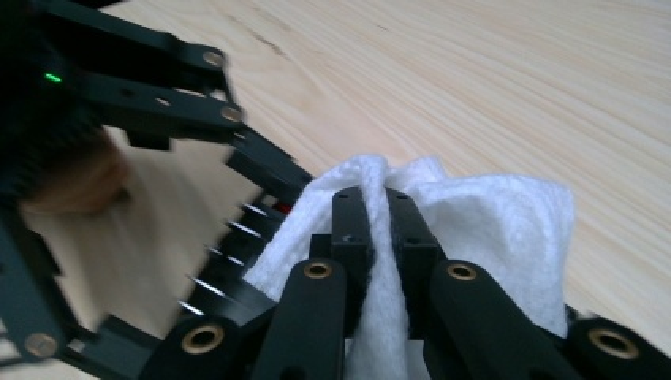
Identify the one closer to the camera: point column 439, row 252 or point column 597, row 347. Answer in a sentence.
Point column 597, row 347 is the nearer one.
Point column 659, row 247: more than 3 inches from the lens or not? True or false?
true
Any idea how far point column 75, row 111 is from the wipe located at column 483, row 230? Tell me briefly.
Estimated: 5.0 inches.
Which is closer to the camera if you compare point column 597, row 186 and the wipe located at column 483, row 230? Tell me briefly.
Going with the wipe located at column 483, row 230.
